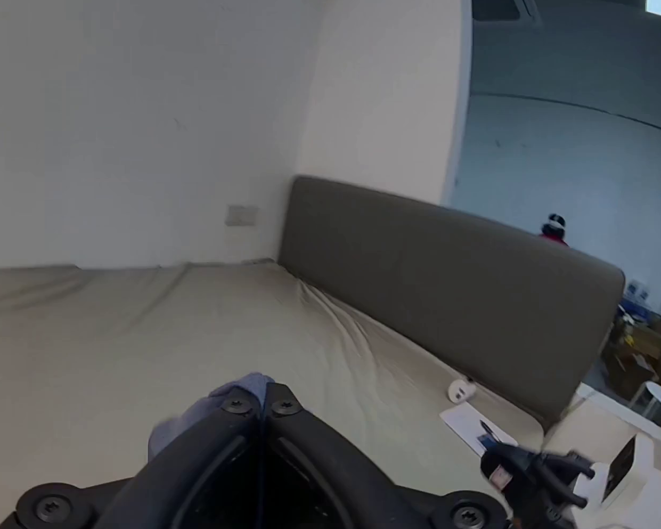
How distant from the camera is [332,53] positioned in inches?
51.25

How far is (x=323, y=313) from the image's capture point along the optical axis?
1.180 metres

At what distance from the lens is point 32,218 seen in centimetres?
75.5

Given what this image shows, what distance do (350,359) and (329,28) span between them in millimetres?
1575

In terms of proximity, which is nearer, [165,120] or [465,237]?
[465,237]

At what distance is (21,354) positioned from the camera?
0.450m

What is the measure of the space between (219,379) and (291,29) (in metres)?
1.632

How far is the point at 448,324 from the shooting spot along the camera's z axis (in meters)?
0.974

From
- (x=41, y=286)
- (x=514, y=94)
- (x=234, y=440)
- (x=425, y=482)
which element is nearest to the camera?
(x=234, y=440)

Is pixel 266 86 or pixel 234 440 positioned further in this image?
pixel 266 86

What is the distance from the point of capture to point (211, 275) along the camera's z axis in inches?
50.39

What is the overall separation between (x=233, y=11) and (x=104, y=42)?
623 millimetres

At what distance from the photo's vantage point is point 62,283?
79.6cm

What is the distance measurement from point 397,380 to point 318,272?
0.679 m

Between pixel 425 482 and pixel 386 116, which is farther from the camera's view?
pixel 386 116

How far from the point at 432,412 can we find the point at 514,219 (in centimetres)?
364.1

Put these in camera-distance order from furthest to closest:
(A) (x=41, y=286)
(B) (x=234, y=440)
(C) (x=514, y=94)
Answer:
(C) (x=514, y=94)
(A) (x=41, y=286)
(B) (x=234, y=440)

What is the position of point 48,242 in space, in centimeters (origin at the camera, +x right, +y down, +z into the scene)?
(-109.4, -7.7, 83.2)

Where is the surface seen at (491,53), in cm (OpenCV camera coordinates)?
(240.5, -279.9, 321.2)

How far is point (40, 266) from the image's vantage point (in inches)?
32.62

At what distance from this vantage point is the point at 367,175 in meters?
1.258

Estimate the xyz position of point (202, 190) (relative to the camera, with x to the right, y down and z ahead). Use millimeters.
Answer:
(-575, -341, 1267)

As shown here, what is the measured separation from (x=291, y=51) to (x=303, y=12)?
0.273 metres
